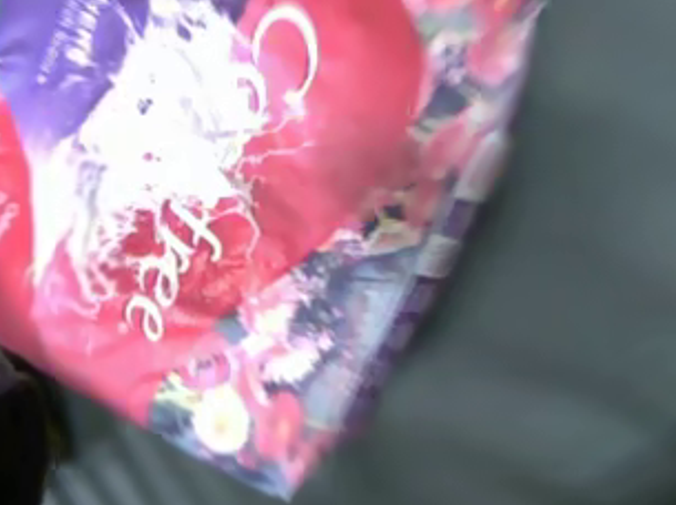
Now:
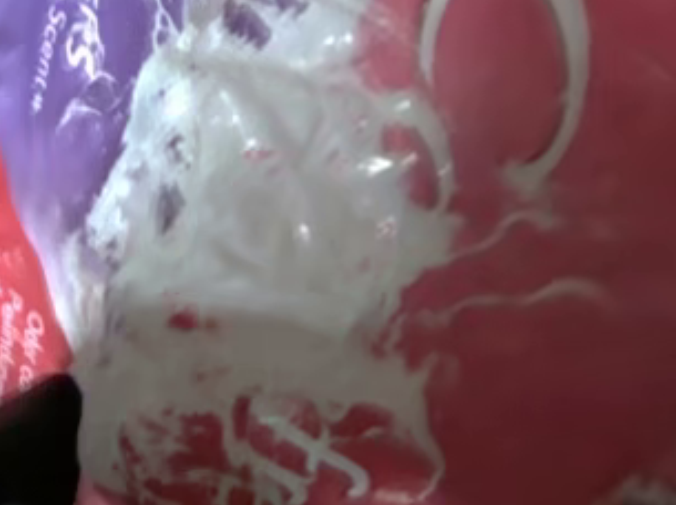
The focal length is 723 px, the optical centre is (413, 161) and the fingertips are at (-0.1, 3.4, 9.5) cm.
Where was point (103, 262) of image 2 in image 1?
[88, 150]
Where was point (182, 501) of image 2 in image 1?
[117, 281]
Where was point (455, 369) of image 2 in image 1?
[263, 182]
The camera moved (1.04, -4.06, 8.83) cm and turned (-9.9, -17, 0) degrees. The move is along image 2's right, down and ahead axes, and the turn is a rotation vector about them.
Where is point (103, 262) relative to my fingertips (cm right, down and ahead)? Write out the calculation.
Same point in image 1: (88, 150)
Lens distortion: small
Without the rotation = (88, 150) rotated by (9.9, 17, 0) degrees = (319, 29)
Disparity in y = 29 - 262 = -233 px
Pixels from centre = 29 - 161 = -132 px
Depth = (focal length * move down - pixels from centre * move ahead) / disparity = (723 * (-4.06) - (-132) * 8.83) / (-233) = (-2935.38 - (-1165.56)) / (-233) = -1769.82 / (-233) = 7.6 cm
Right of the camera = (x - centre x) * depth / focal length = (103 - 413) * 7.6 / 723 = -3.3 cm
Down from the camera = (y - centre y) * depth / focal length = (262 - 161) * 7.6 / 723 = 1.1 cm
Offset = (right, down, depth) - fingertips = (-3.3, 1.1, 7.6) - (-0.1, 3.4, 9.5) = (-3.2, -2.3, -1.9) cm
Between the fingers? no
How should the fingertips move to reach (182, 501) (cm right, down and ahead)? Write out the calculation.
Same point in image 1: (117, 281)
Lens distortion: small
Without the rotation = (117, 281) rotated by (9.9, 17, 0) degrees = (349, 150)
Disparity in y = 150 - 501 = -351 px
Pixels from centre = 150 - 161 = -11 px
Depth = (focal length * move down - pixels from centre * move ahead) / disparity = (723 * (-4.06) - (-11) * 8.83) / (-351) = (-2935.38 - (-97.13)) / (-351) = -2838.25 / (-351) = 8.1 cm
Right of the camera = (x - centre x) * depth / focal length = (182 - 413) * 8.1 / 723 = -2.6 cm
Down from the camera = (y - centre y) * depth / focal length = (501 - 161) * 8.1 / 723 = 3.8 cm
Offset = (right, down, depth) - fingertips = (-2.6, 3.8, 8.1) - (-0.1, 3.4, 9.5) = (-2.5, 0.4, -1.4) cm
Between the fingers? maybe
